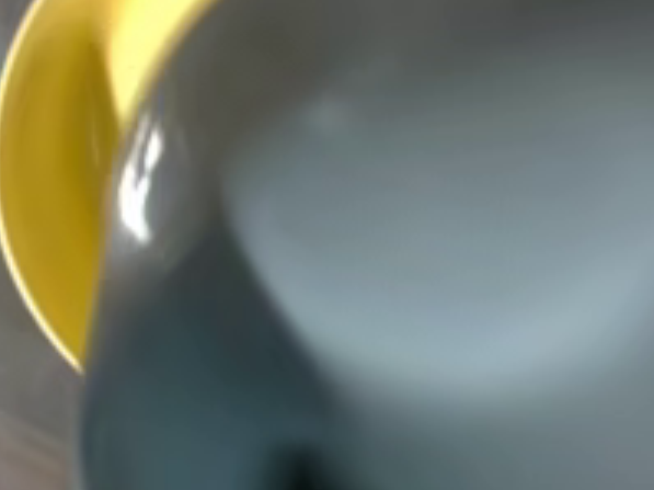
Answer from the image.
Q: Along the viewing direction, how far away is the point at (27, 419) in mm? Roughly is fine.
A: Around 271 millimetres
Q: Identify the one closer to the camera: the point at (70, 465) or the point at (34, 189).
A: The point at (34, 189)
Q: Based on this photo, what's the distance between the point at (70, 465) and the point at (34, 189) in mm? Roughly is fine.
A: Around 98 millimetres
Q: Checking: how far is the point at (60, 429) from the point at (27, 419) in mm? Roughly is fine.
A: Around 9 millimetres
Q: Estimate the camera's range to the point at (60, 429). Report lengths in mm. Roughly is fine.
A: Around 274 millimetres
